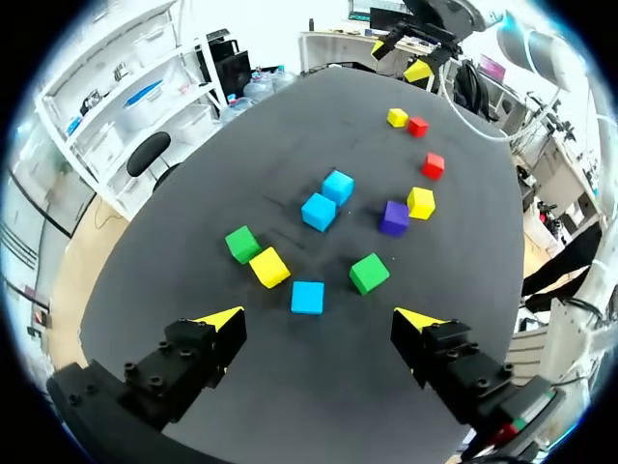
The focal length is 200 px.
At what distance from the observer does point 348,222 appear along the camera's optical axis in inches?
10.27

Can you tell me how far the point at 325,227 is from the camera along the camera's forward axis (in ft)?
0.845

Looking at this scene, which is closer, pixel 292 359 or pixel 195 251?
pixel 292 359

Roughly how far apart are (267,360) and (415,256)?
0.702ft

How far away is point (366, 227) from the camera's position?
10.12 inches

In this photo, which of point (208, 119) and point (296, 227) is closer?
point (296, 227)

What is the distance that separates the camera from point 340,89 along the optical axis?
45.6 centimetres

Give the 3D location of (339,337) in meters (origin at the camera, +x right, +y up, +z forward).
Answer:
(0.023, -0.108, 0.198)

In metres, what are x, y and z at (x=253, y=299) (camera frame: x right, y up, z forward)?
(-0.075, -0.073, 0.219)

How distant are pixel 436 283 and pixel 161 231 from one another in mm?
418

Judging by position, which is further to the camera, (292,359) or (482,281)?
(482,281)

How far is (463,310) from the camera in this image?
19.8cm

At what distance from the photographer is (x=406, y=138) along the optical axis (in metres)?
0.345

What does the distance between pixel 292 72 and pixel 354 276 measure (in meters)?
1.972

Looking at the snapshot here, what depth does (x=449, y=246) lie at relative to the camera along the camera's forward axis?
240 millimetres

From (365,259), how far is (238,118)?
43.9 centimetres

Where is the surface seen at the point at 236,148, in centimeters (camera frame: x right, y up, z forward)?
(-15.9, 17.0, 34.5)

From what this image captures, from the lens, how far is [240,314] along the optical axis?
97 mm

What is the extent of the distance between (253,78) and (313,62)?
1.369 meters

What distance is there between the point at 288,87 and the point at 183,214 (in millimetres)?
465

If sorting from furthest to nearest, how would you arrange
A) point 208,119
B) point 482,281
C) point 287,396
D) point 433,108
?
point 208,119
point 433,108
point 482,281
point 287,396

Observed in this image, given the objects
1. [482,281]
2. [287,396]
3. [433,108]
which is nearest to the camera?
[287,396]

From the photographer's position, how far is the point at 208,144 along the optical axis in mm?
362
